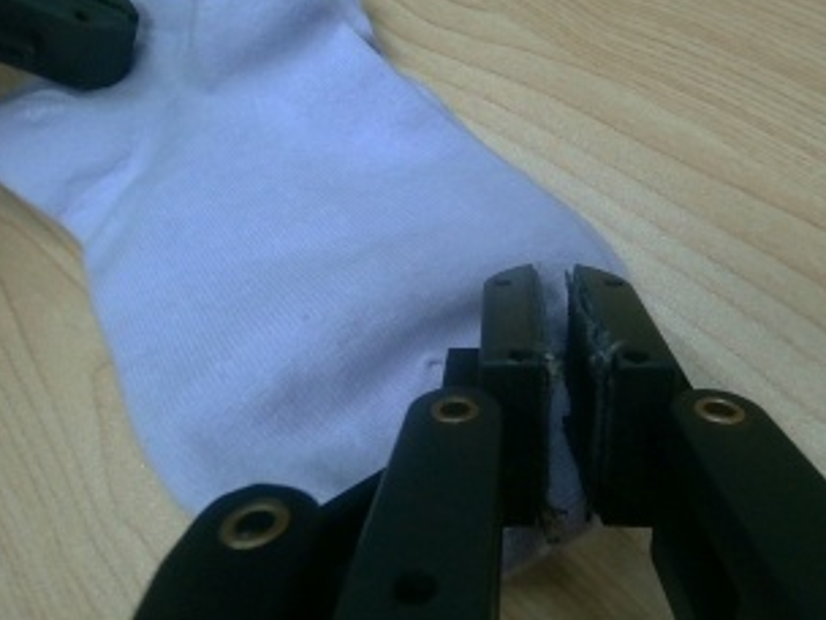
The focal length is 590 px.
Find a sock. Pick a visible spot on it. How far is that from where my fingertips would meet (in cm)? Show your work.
Where the fingertips would meet: pixel (540, 327), depth ≈ 11.2 cm
Sock: pixel (297, 218), depth ≈ 12.0 cm
Forward = object depth − fingertip depth = 12.0 − 11.2 = 0.8 cm
Right of the fingertips ≈ -4.9 cm
Down from the fingertips ≈ -2.2 cm
Total distance = √(forward² + right² + down²) = √(0.8² + (-4.9)² + (-2.2)²) = 5.4 cm
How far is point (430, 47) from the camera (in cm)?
15.8
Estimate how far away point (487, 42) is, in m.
0.157
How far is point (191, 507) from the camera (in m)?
0.096
